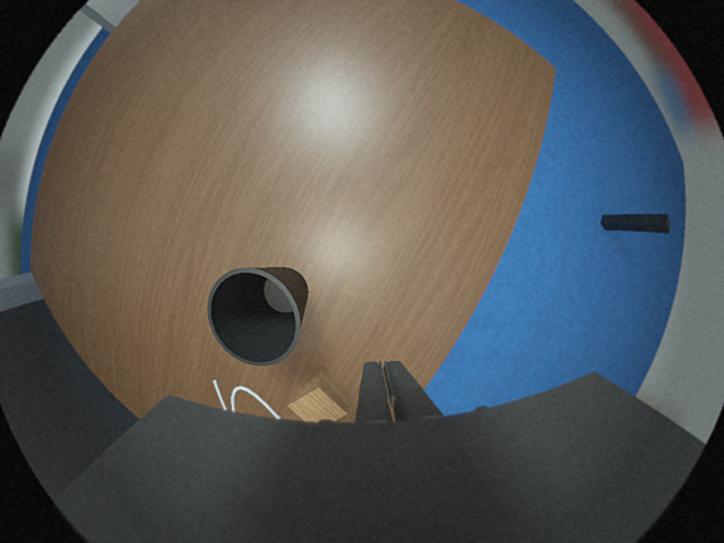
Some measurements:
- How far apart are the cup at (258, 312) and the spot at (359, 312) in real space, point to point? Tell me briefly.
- The distance is about 96 mm.
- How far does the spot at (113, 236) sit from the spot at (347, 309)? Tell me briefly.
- Approximately 350 mm.
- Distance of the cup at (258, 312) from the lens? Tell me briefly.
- Close to 200 mm.
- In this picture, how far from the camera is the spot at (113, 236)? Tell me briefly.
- Estimated at 206 mm.
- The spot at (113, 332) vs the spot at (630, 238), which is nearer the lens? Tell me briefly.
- The spot at (113, 332) sits closer.
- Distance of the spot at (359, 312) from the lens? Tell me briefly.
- Maybe 233 mm.
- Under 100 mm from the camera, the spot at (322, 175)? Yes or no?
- No
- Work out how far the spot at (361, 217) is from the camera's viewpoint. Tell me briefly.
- That's 221 mm.
